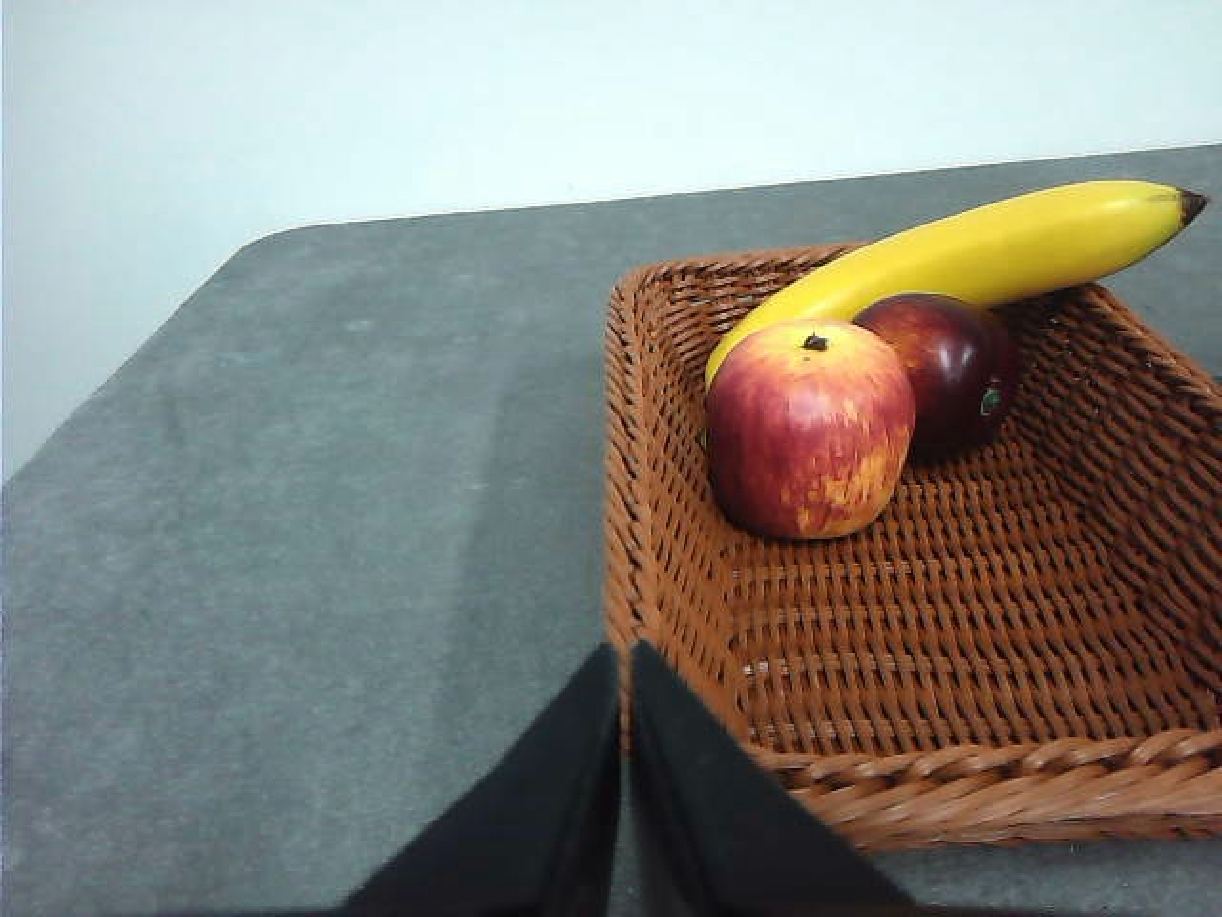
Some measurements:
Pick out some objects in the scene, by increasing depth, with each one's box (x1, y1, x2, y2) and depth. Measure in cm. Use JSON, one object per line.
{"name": "brown wicker basket", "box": [605, 245, 1222, 848], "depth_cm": 26.5}
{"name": "red apple", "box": [706, 321, 915, 539], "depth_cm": 27.3}
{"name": "red apple", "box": [853, 292, 1020, 460], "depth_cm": 31.6}
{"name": "yellow banana", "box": [705, 180, 1207, 386], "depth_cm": 33.5}

